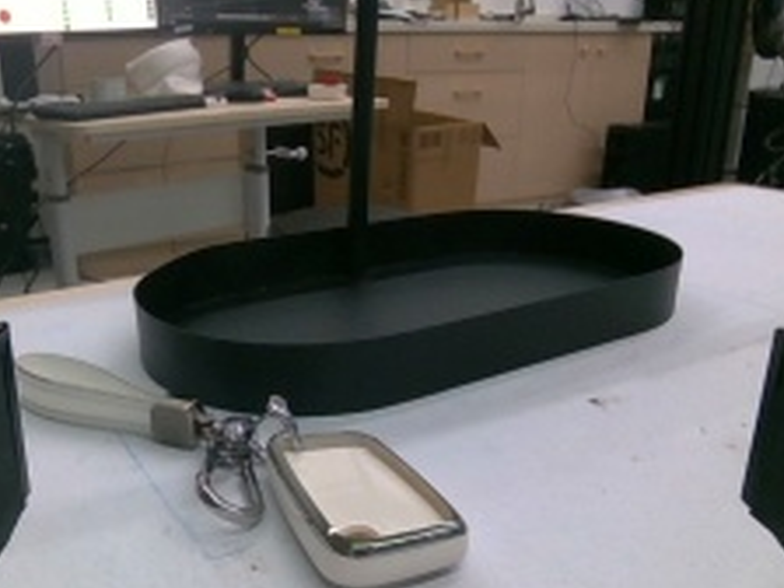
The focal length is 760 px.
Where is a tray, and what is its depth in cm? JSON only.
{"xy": [341, 320], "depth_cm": 39.2}
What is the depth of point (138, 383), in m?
0.324
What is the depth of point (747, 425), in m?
0.280
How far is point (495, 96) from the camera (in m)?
2.996
